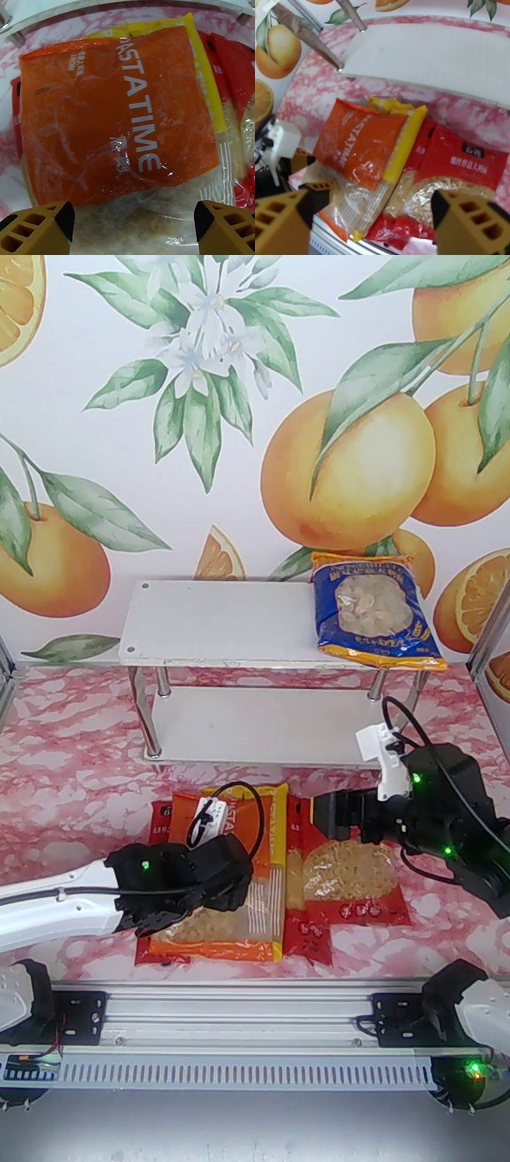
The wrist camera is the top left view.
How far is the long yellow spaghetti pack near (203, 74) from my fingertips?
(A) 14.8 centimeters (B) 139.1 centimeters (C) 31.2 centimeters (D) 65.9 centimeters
(A)
